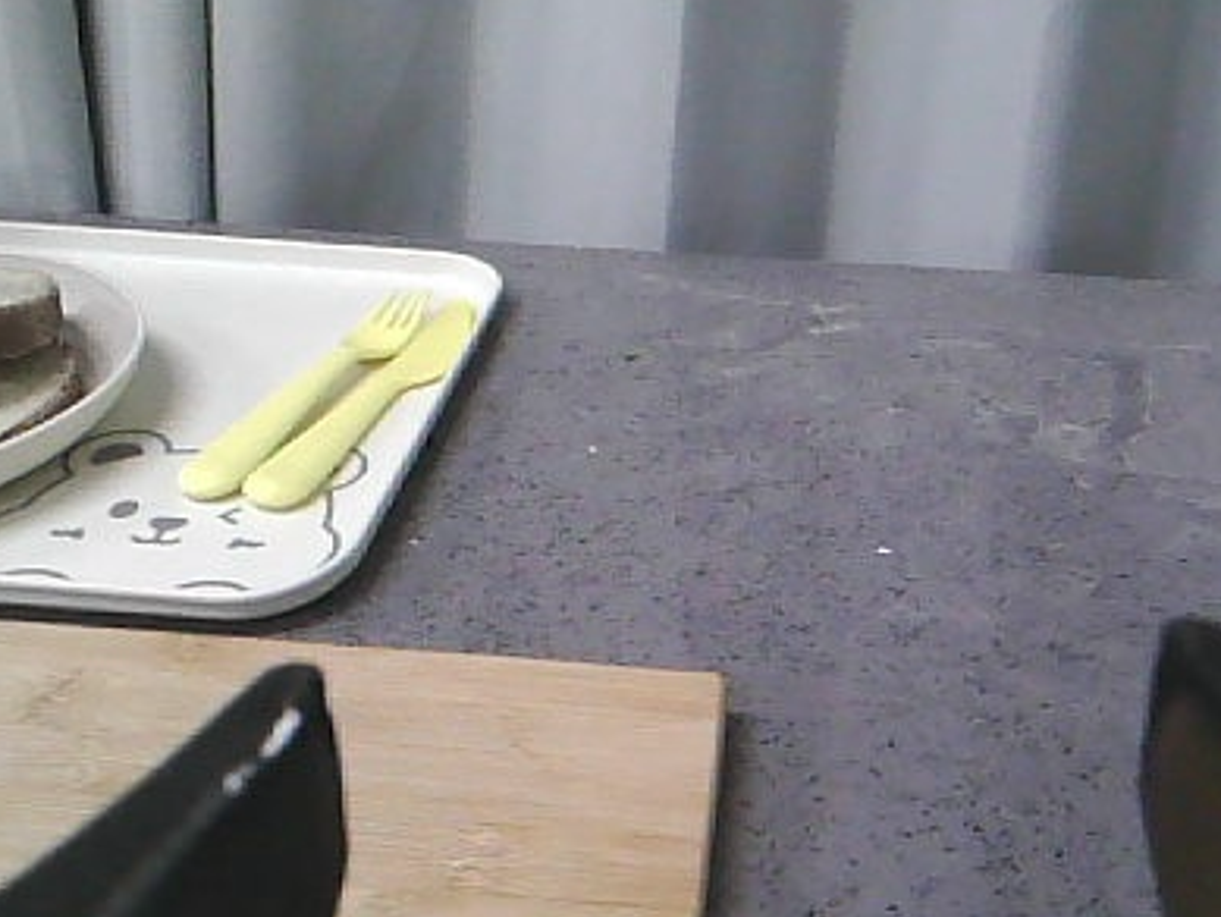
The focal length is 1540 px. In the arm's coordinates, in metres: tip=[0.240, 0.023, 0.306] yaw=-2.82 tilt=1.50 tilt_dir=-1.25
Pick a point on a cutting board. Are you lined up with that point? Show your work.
Cutting board: at (528, 802)
Where the gripper would land if lowered vertically: below the picture
Offset right in the picture ≈ -0.053 m
Offset up in the picture ≈ 0.200 m
Picture right, in the arm's axes = (cos(yaw), sin(yaw)) = (cos(-2.82), sin(-2.82)) = (-0.949, -0.316)
Picture up, in the arm's axes = (-sin(yaw), cos(yaw)) = (0.316, -0.949)
Move = offset right × picture right + offset up × picture up = -0.053 × (-0.949, -0.316) + 0.200 × (0.316, -0.949) = (0.113, -0.173) m
Target = tip + move = (0.240, 0.023) + (0.113, -0.173) = (0.353, -0.150) m
Length of the move = √(0.113² + (-0.173)²) = 0.207 m
Lined up (within 0.02 m)? 0.207 ≥ 0.02, so no
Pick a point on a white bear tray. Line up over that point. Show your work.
White bear tray: at (95, 529)
Where the gripper would land if lowered vertically: below the picture
Offset right in the picture ≈ -0.210 m
Offset up in the picture ≈ 0.338 m
Picture right, in the arm's axes = (cos(yaw), sin(yaw)) = (cos(-2.82), sin(-2.82)) = (-0.949, -0.316)
Picture up, in the arm's axes = (-sin(yaw), cos(yaw)) = (0.316, -0.949)
Move = offset right × picture right + offset up × picture up = -0.210 × (-0.949, -0.316) + 0.338 × (0.316, -0.949) = (0.306, -0.254) m
Target = tip + move = (0.240, 0.023) + (0.306, -0.254) = (0.546, -0.231) m
Length of the move = √(0.306² + (-0.254)²) = 0.398 m
Lined up before moving (within 0.02 m)? 0.398 ≥ 0.02, so no
